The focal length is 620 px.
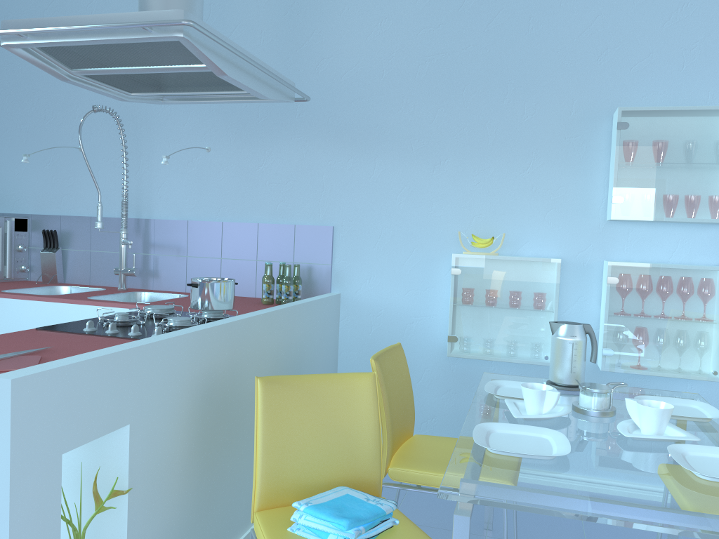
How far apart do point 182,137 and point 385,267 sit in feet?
4.11

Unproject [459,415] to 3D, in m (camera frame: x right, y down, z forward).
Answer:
(0.46, 0.68, 2.87)

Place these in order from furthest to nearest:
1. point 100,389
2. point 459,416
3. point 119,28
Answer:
point 459,416 → point 119,28 → point 100,389

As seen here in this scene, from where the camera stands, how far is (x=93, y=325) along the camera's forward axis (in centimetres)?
193

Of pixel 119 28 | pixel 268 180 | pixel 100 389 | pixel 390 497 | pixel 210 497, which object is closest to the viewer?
pixel 100 389

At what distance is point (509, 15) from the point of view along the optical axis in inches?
108

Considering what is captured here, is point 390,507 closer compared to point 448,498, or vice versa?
point 448,498

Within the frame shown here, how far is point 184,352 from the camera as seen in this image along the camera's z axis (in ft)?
5.45

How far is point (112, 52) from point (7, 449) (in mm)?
1197

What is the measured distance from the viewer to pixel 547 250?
2.74 meters

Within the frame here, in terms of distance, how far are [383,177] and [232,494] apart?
157 cm

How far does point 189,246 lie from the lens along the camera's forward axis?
10.5 ft

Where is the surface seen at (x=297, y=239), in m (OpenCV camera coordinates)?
(-0.30, -0.15, 3.04)

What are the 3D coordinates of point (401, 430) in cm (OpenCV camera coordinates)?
(14, 55, 212)

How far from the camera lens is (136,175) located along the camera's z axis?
3.28 metres

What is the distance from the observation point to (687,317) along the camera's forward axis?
2454 mm

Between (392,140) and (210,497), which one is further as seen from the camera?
(392,140)

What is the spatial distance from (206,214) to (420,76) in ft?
4.13

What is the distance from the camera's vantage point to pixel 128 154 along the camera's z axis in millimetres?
3287

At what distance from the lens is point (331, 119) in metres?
2.98

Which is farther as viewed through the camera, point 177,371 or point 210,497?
point 210,497

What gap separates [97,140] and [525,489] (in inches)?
116

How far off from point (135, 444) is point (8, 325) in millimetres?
1697
